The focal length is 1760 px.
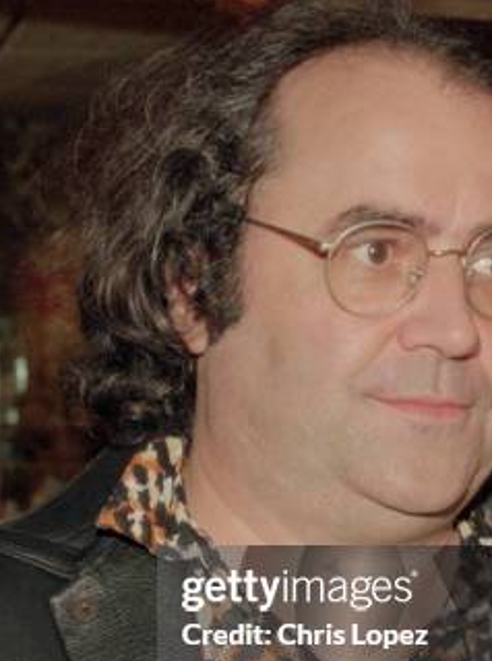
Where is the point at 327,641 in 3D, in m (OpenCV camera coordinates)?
(0.05, 0.19, 1.08)

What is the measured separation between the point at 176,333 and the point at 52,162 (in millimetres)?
362

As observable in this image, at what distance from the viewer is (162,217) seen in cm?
123

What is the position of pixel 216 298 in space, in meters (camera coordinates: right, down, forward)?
(-0.02, -0.02, 1.16)

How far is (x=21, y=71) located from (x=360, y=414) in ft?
14.8

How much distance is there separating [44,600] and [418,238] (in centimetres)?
32

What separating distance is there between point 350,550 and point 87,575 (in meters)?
0.17

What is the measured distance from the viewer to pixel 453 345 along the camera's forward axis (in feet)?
3.36

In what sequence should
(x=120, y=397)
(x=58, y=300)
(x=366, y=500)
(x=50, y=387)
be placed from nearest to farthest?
(x=366, y=500)
(x=120, y=397)
(x=58, y=300)
(x=50, y=387)

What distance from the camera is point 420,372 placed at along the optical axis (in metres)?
1.01

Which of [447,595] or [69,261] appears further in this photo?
[69,261]

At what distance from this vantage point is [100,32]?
4713 millimetres

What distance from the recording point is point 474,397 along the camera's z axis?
1039mm

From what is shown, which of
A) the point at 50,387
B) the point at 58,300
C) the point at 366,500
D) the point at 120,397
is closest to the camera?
the point at 366,500

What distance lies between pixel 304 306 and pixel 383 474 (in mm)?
116

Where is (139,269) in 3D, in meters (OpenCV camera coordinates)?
(-0.08, -0.04, 1.27)

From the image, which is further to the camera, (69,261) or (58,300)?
(58,300)

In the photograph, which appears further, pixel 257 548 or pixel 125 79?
pixel 125 79

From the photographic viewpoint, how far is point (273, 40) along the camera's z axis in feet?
3.89

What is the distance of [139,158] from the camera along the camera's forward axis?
129 centimetres

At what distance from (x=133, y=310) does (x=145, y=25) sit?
3.46 m

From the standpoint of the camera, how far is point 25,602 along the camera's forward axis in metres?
1.09

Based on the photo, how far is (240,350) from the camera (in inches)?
44.4
